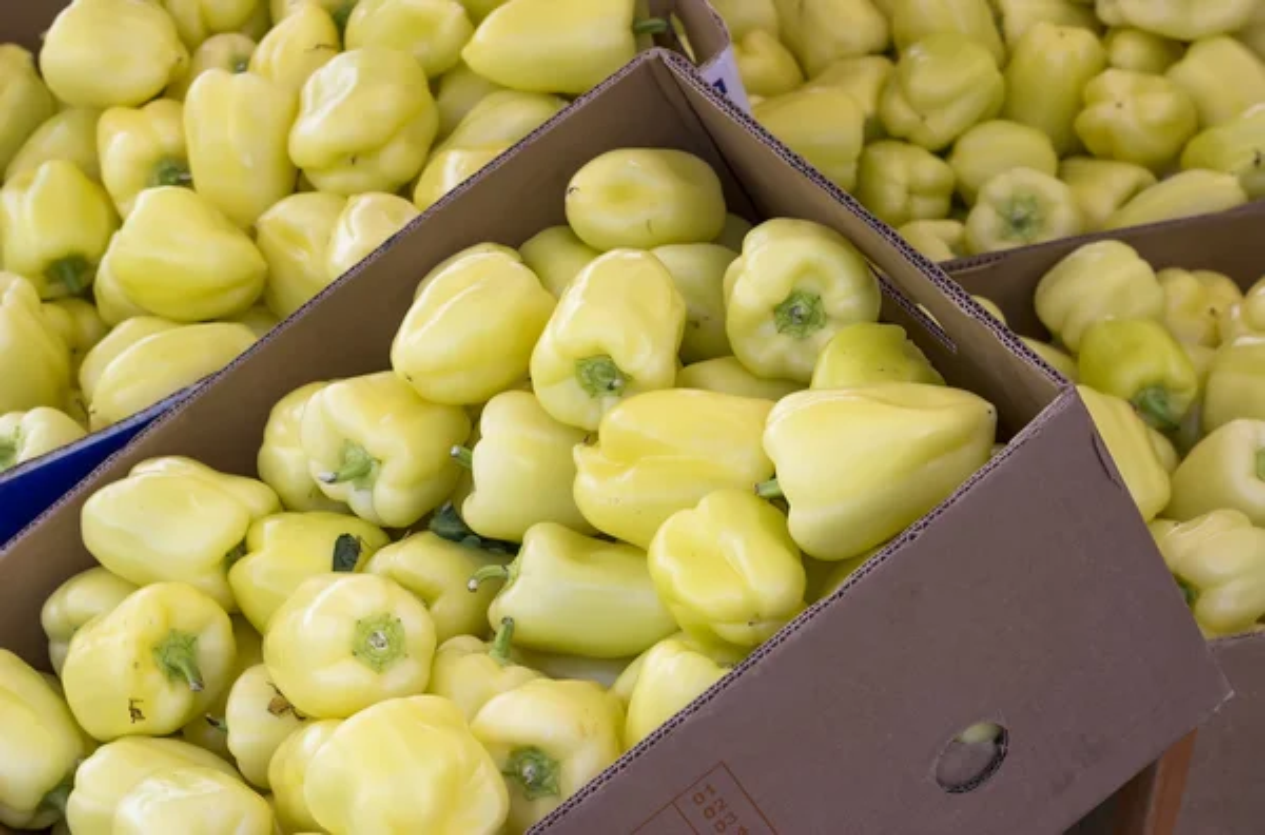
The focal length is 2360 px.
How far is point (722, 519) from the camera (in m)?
1.131
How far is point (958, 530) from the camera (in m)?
1.019
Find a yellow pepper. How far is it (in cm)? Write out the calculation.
Location: (871, 460)
Edge pixels: (764, 496), (996, 414)
Size in pixels = sqrt((996 - 764)^2 + (496 - 414)^2) = 246 px
Physical size ≈ 11.5 cm
Distance from the camera = focal length * physical size / size in pixels = 2360 * 11.5 / 246 = 110.3 cm
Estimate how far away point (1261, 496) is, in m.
1.344
